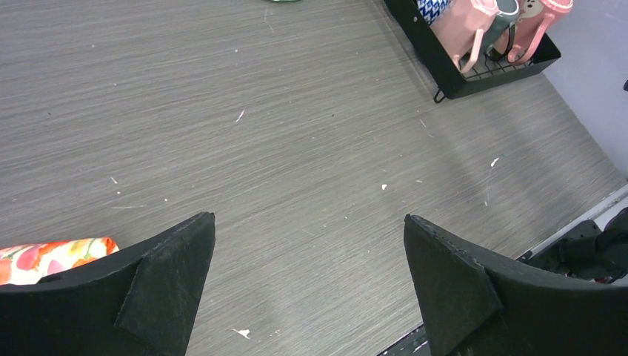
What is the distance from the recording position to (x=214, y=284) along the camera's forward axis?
381mm

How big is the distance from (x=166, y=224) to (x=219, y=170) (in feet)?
0.31

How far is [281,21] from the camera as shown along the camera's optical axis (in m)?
0.56

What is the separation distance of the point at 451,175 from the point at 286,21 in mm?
390

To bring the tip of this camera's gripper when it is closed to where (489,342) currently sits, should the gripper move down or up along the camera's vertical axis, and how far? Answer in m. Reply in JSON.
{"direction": "down", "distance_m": 0.022}

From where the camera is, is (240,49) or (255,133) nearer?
(255,133)

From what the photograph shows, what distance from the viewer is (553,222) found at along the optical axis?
0.55 metres

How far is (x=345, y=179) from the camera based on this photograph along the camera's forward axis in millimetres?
477

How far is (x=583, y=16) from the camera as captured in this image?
63.5 centimetres

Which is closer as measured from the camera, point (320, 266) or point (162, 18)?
point (320, 266)

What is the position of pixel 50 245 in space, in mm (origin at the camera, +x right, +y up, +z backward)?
(-264, -66, -318)

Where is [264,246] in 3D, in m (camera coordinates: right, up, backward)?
(-0.064, -0.085, -0.411)

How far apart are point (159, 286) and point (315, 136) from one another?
0.41 m

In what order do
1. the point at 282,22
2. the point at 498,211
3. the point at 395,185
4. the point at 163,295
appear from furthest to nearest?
the point at 282,22
the point at 498,211
the point at 395,185
the point at 163,295

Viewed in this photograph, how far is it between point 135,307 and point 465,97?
0.65 metres

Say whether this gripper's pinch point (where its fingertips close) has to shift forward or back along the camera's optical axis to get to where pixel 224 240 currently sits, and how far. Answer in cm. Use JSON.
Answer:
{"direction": "forward", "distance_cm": 25.2}

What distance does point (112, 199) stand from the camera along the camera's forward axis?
0.39m

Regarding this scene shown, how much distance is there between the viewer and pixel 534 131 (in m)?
0.62

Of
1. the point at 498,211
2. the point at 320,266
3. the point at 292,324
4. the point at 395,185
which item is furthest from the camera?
the point at 498,211

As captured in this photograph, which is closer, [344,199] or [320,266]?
[320,266]

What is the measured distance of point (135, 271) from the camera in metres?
0.08

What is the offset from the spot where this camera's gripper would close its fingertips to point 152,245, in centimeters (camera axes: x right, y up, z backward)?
(-4.8, -0.3, 4.9)

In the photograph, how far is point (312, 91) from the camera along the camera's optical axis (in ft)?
1.71

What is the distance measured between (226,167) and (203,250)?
31.5 centimetres

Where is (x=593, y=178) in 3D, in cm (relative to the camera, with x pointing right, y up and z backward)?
(54.4, 0.4, -61.4)

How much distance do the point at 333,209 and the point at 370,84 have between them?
0.798ft

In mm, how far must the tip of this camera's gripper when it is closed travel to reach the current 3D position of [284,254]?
278
